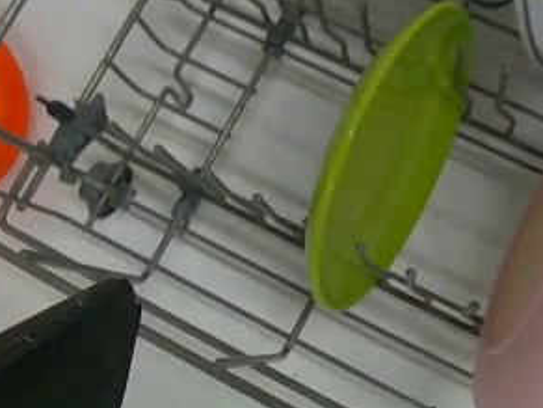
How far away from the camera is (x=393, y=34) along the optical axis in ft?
1.453

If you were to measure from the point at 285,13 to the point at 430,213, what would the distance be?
0.476 ft

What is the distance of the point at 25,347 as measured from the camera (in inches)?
4.28

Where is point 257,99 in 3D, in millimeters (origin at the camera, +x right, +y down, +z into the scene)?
(-7, -65, 460)

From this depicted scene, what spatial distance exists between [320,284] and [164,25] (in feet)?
0.803

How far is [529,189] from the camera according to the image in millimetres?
418

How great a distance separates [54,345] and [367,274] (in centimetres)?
24.9

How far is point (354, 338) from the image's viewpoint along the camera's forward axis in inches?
16.68

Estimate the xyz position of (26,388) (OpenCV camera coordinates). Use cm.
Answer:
(-3.4, 2.6, 10.7)

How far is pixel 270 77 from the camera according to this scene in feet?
1.513

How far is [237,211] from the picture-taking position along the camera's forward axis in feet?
1.442

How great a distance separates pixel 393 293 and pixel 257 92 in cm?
14.9

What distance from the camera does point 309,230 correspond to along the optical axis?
284mm

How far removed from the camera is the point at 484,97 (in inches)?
16.79

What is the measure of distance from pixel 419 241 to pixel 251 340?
0.114 m

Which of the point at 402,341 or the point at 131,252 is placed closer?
the point at 402,341

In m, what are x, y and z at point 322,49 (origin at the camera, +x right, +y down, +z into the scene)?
(0.032, -0.094, 0.445)

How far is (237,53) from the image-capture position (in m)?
0.468

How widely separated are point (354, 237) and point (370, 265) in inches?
1.13
